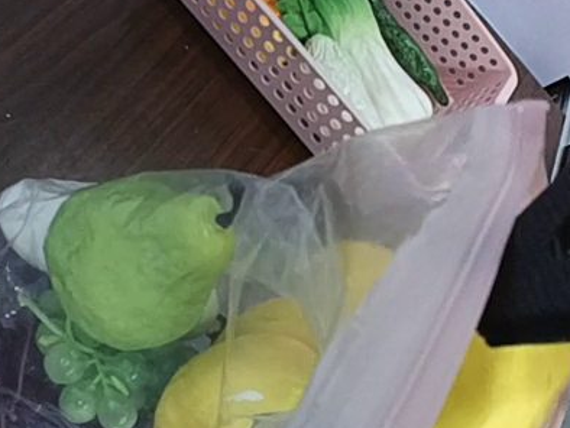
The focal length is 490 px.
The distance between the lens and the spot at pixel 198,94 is 36.2 centimetres.
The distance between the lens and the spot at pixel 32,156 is 29.7 centimetres.
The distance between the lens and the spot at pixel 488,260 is 7.2 centimetres.
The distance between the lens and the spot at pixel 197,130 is 35.6 centimetres.
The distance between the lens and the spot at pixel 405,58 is 44.6 centimetres.
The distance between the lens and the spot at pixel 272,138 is 38.4 centimetres.
